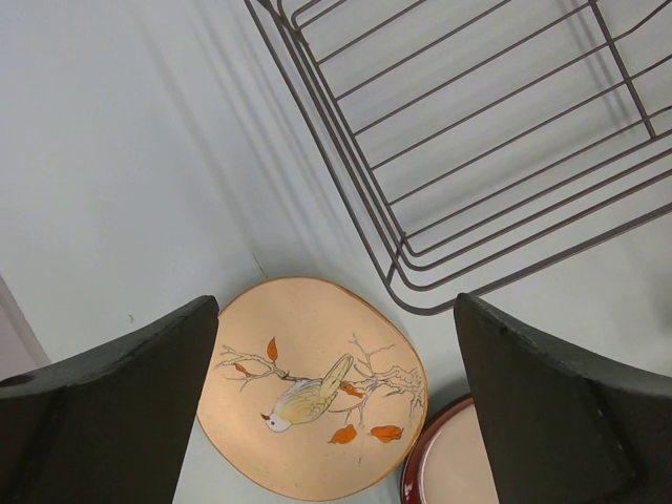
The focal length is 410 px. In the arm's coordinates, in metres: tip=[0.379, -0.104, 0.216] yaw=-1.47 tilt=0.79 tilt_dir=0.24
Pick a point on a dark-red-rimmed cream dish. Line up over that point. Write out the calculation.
Dark-red-rimmed cream dish: at (446, 469)
Going straight down, the gripper lands at: (370, 251)
Offset right in the picture ~ 0.068 m
Offset up in the picture ~ -0.195 m
Picture right, in the arm's axes = (cos(yaw), sin(yaw)) = (cos(-1.47), sin(-1.47)) = (0.101, -0.995)
Picture up, in the arm's axes = (-sin(yaw), cos(yaw)) = (0.995, 0.101)
Move = offset right * picture right + offset up * picture up = 0.068 * (0.101, -0.995) + (-0.195) * (0.995, 0.101) = (-0.187, -0.087) m
Target = tip + move = (0.379, -0.104) + (-0.187, -0.087) = (0.192, -0.191) m
Distance to move = sqrt((-0.187)**2 + (-0.087)**2) = 0.206 m
Lined up before moving (within 0.02 m)? 0.206 >= 0.02, so no
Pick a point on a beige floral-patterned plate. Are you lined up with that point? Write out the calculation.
Beige floral-patterned plate: at (313, 404)
Going straight down, the gripper lands at: (370, 251)
Offset right in the picture ~ -0.051 m
Offset up in the picture ~ -0.140 m
Picture right, in the arm's axes = (cos(yaw), sin(yaw)) = (cos(-1.47), sin(-1.47)) = (0.101, -0.995)
Picture up, in the arm's axes = (-sin(yaw), cos(yaw)) = (0.995, 0.101)
Move = offset right * picture right + offset up * picture up = -0.051 * (0.101, -0.995) + (-0.140) * (0.995, 0.101) = (-0.144, 0.037) m
Target = tip + move = (0.379, -0.104) + (-0.144, 0.037) = (0.235, -0.067) m
Distance to move = sqrt((-0.144)**2 + 0.037**2) = 0.149 m
Lined up (within 0.02 m)? 0.149 >= 0.02, so no
